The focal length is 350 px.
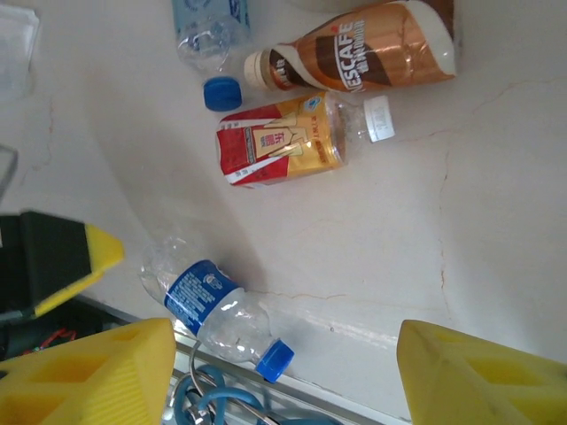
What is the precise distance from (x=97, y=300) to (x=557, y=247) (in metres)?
0.450

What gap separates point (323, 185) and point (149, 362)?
9.27 inches

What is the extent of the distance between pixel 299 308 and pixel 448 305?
121 mm

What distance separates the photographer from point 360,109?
241mm

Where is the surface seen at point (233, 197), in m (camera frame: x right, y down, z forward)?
(-0.046, -0.014, 0.332)

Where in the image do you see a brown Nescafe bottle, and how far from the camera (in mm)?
[354, 53], 230 mm

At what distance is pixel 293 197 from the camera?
1.011 ft

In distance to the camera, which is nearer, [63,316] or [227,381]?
[227,381]

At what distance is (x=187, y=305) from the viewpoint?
0.282 meters

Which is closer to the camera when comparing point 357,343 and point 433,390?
point 433,390

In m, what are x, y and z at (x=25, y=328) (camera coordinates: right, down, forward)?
(-0.284, 0.129, 0.381)

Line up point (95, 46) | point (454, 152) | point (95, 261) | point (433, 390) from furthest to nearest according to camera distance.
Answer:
point (95, 46), point (454, 152), point (95, 261), point (433, 390)

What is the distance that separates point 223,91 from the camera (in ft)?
0.955

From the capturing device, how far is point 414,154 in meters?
0.268

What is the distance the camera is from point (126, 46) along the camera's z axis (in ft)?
1.266

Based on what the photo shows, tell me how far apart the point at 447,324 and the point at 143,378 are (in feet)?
0.807

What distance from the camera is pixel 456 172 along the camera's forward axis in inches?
10.10

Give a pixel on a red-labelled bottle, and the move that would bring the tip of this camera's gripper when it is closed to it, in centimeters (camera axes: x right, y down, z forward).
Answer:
(282,142), offset (-0.1, -8.4, 15.5)

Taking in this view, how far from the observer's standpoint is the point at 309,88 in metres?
0.284
